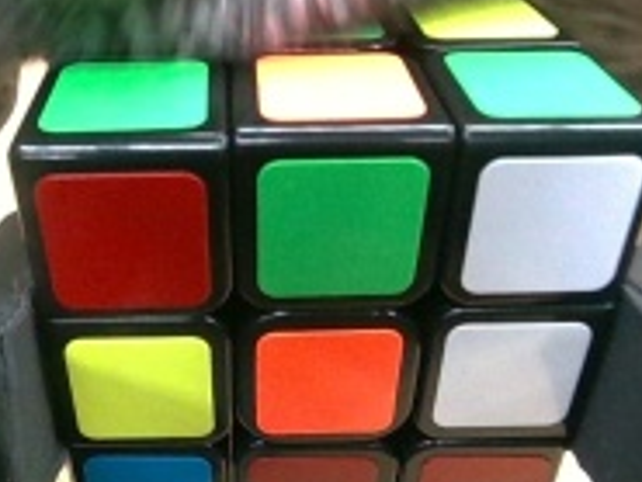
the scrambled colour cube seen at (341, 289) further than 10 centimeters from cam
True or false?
false
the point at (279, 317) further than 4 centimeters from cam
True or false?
true
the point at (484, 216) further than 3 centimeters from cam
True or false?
true
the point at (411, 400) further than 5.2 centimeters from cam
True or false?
true
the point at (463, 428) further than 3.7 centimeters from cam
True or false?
true
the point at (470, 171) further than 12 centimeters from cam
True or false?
false
